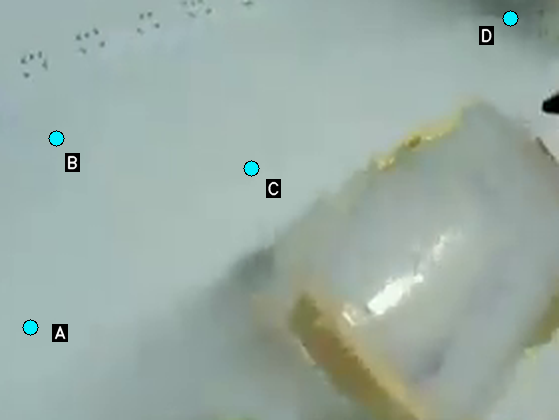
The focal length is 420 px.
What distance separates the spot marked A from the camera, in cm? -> Around 17.6 cm
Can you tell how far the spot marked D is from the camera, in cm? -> Around 44.7 cm
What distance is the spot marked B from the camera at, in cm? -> Around 22.1 cm
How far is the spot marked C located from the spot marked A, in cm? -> Around 15.1 cm
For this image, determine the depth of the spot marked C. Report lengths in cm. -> Around 24.5 cm
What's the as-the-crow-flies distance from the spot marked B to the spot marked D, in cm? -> Around 52.2 cm
